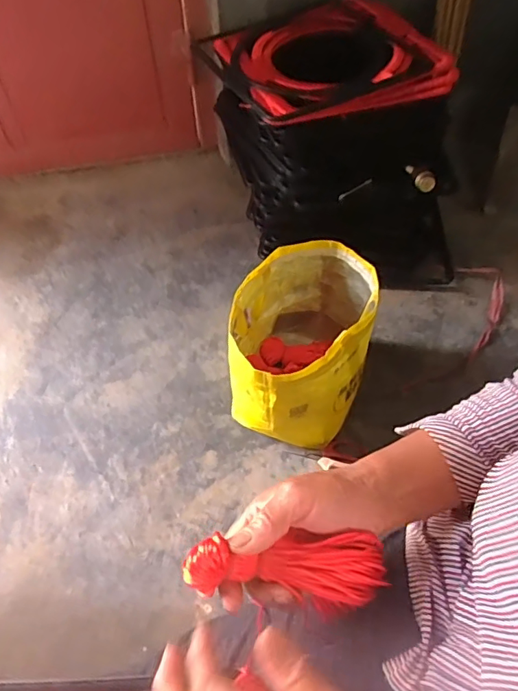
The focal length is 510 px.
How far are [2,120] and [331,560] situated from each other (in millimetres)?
1219

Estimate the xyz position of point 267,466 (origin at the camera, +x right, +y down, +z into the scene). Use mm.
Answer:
(14, 205, 871)

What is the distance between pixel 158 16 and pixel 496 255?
86.4 cm

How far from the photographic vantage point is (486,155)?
4.624 feet

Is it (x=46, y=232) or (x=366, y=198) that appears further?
(x=46, y=232)

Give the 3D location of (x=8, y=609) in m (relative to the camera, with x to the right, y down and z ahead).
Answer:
(-0.373, 0.393, 0.762)

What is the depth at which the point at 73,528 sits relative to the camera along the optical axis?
820 millimetres

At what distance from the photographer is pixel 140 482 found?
0.86 meters

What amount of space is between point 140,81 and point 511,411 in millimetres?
1100

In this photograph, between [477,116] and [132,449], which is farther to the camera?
[477,116]

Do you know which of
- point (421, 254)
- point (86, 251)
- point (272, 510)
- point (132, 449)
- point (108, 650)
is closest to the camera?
point (272, 510)

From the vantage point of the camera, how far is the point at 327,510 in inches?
14.91

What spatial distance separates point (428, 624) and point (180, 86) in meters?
1.17

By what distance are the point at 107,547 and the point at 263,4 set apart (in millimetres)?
1035

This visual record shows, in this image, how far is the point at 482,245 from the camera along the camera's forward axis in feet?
3.59

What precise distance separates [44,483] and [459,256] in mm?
908

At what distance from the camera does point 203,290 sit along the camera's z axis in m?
1.08

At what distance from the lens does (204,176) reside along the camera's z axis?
4.174 ft

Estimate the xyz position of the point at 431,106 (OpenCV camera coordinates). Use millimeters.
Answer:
(282, -390, 839)

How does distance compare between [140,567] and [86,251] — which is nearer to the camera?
[140,567]

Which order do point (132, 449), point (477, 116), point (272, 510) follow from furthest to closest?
1. point (477, 116)
2. point (132, 449)
3. point (272, 510)

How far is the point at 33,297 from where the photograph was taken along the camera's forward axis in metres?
1.08

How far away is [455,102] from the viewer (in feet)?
4.80
